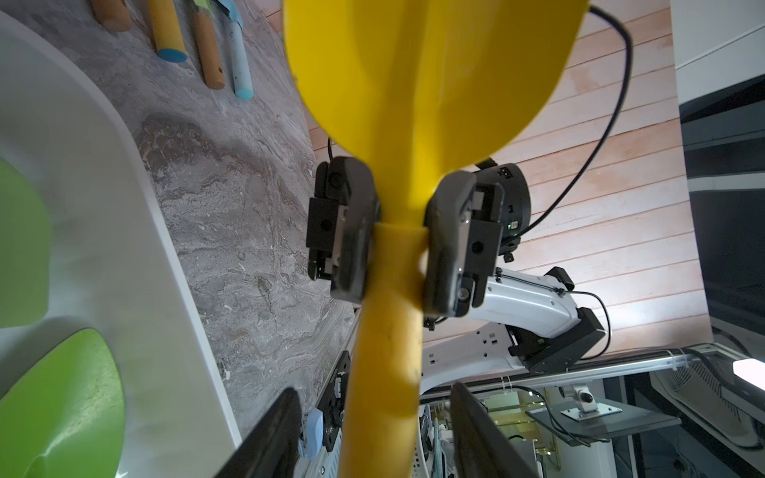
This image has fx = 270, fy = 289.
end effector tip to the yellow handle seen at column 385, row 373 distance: 1.3 cm
